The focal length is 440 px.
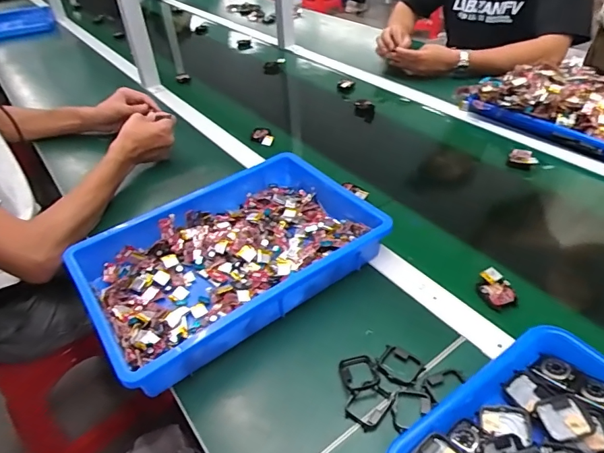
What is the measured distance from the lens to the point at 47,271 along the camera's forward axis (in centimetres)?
67.0

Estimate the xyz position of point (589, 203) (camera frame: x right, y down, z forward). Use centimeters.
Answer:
(89.9, -7.3, 138.2)

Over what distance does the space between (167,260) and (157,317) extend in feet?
0.33

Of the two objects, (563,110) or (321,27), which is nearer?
(563,110)

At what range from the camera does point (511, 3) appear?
1151mm

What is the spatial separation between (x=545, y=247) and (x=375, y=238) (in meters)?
1.22

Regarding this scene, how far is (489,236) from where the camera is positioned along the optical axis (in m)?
1.60

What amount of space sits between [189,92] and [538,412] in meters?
1.23

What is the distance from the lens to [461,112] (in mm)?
940

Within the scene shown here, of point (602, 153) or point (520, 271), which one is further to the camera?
point (520, 271)

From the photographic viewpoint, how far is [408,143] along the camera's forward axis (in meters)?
1.86

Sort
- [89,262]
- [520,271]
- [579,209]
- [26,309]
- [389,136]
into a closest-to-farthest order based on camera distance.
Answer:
[89,262] → [26,309] → [579,209] → [520,271] → [389,136]

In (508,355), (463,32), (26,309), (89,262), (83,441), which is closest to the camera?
(508,355)

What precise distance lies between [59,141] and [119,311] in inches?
27.78

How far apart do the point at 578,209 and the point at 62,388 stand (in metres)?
1.74

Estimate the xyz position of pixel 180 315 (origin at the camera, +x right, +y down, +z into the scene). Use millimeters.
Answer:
(-150, 110, 536)

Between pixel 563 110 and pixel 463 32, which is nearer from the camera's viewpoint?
pixel 563 110

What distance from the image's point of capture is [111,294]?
0.57m

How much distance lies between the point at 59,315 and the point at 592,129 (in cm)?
106.5

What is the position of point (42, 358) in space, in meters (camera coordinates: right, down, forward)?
(-0.573, 0.292, 0.958)

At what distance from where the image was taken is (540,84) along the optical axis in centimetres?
83.5

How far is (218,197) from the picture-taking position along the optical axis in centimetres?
68.2

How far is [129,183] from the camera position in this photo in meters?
0.83
